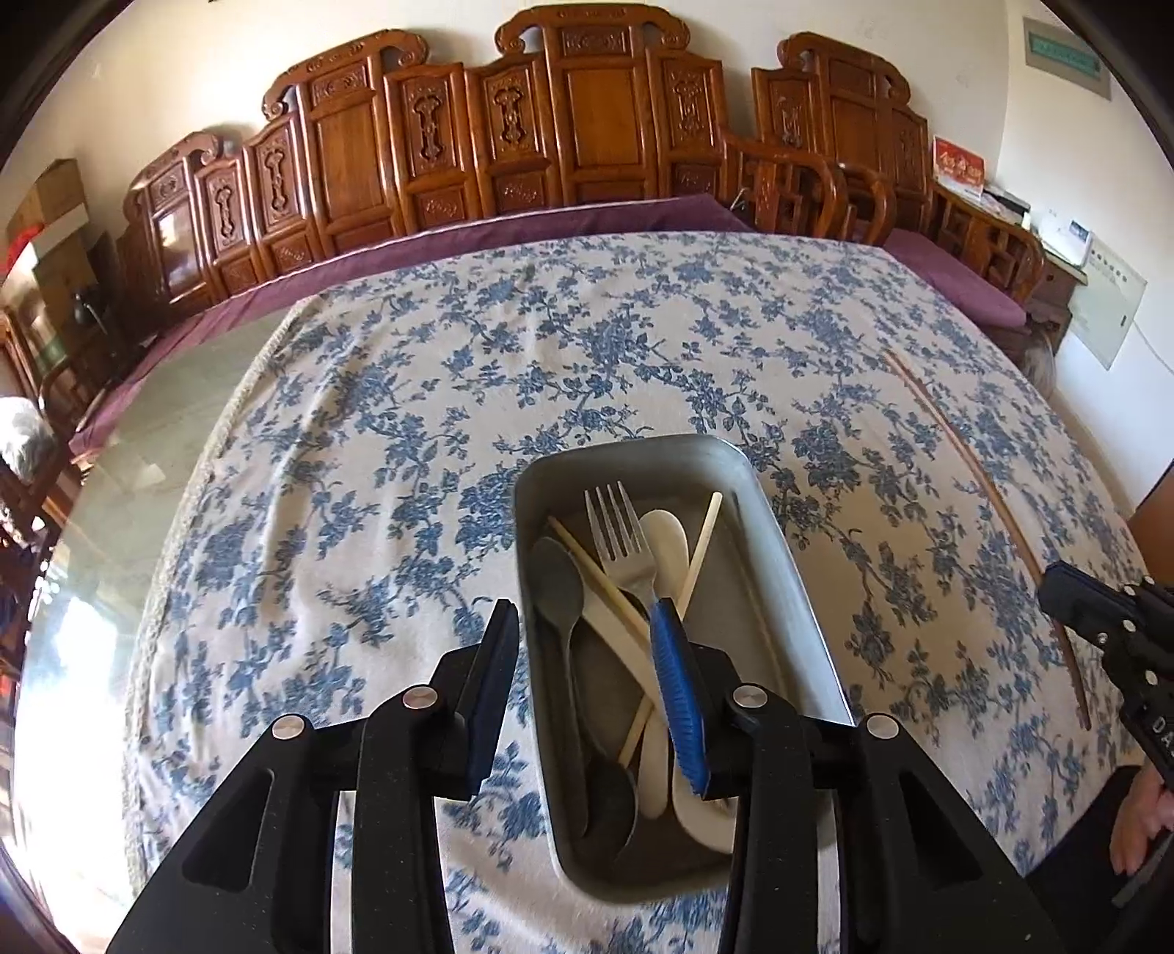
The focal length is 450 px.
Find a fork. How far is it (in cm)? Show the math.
Pixel: (625, 555)
Endpoints: (599, 558), (645, 538)
Size in pixels = √((645 - 599)² + (558 - 538)²) = 50 px
Actual size ≈ 2.7 cm
Distance = focal length · actual size / size in pixels = 450 · 2.7 / 50 = 24.3 cm
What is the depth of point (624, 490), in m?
0.242
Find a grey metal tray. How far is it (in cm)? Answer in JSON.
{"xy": [752, 610], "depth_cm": 22.9}
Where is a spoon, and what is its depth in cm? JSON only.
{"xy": [556, 584], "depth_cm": 21.7}
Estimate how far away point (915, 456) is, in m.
0.290
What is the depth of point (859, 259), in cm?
54.2
